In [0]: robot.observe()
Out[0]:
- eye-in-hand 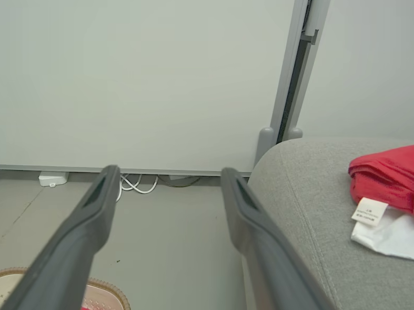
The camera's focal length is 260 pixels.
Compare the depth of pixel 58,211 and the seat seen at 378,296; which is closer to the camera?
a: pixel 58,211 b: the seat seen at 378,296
b

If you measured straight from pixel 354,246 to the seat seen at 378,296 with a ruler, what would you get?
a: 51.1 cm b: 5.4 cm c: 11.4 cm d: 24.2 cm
b

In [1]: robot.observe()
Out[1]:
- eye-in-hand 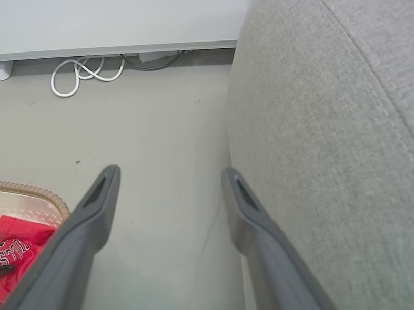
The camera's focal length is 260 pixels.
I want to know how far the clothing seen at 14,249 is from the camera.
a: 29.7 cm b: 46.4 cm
a

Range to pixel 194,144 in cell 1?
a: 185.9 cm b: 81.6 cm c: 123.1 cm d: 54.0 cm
d

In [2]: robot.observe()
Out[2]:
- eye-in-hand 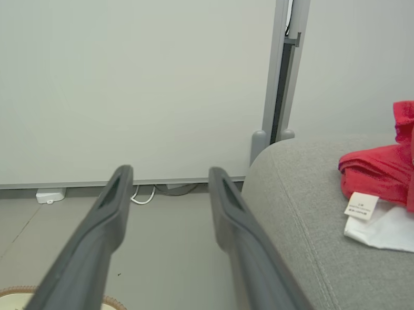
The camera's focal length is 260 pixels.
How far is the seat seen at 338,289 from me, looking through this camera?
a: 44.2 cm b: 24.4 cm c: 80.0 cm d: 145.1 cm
b

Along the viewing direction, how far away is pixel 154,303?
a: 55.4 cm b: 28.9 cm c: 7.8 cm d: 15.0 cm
a

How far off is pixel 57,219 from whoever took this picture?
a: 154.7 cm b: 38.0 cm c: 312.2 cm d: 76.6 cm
d

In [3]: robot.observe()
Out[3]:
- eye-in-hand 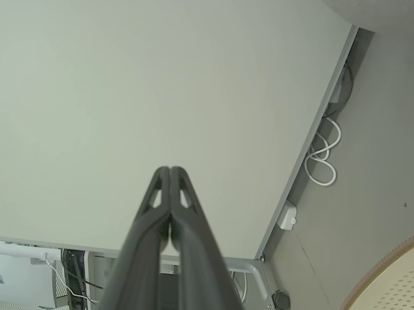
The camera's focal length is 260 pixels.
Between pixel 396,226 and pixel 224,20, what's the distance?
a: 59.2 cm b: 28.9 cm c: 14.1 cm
a

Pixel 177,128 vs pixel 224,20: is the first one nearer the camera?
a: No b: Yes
a

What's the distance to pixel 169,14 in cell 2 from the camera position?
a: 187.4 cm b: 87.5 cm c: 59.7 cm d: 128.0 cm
c

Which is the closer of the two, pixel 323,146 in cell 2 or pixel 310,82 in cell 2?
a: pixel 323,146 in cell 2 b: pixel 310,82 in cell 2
a

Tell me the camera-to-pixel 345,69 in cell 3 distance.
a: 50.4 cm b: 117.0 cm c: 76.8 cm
c

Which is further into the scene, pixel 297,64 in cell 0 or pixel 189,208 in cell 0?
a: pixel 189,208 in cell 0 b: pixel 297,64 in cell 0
a

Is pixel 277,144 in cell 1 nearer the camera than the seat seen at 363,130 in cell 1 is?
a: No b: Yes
a

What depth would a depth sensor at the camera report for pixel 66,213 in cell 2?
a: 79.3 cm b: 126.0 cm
a

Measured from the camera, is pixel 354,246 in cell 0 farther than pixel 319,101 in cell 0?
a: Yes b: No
b

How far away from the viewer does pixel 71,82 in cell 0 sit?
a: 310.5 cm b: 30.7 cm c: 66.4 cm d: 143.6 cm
c

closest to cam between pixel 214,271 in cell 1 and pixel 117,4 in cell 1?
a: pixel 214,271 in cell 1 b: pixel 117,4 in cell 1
a

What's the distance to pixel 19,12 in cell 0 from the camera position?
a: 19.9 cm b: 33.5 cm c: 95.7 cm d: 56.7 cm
d

